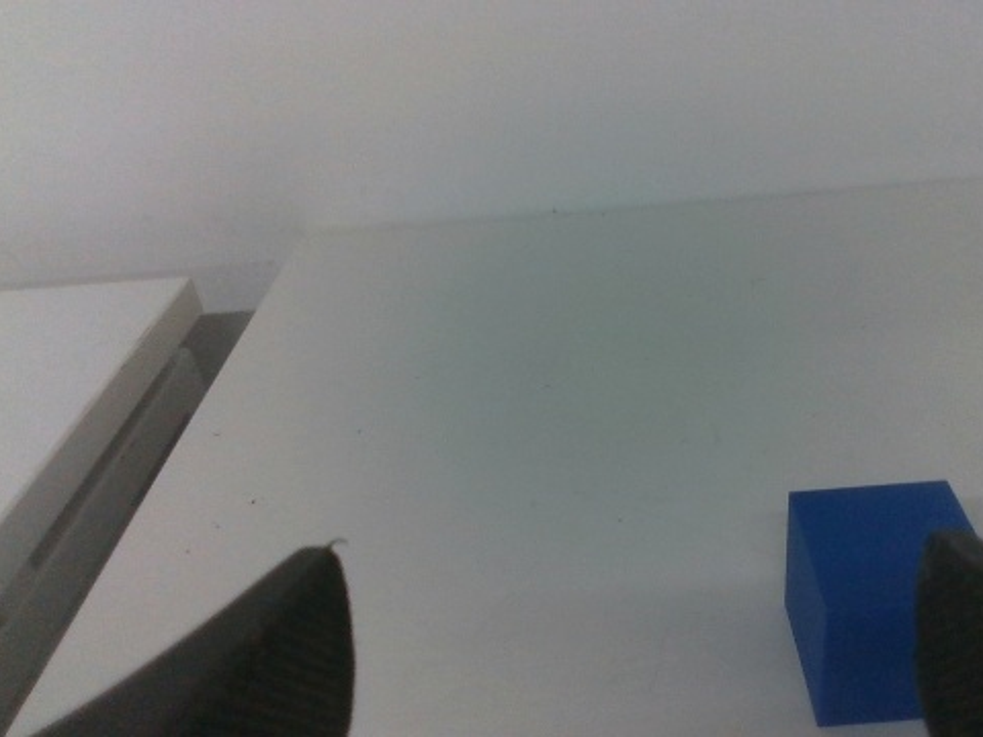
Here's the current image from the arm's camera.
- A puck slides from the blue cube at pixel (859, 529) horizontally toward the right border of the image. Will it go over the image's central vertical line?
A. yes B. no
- B
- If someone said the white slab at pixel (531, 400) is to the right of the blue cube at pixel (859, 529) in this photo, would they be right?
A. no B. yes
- A
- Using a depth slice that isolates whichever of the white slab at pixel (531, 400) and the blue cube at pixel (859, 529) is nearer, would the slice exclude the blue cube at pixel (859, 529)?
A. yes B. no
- B
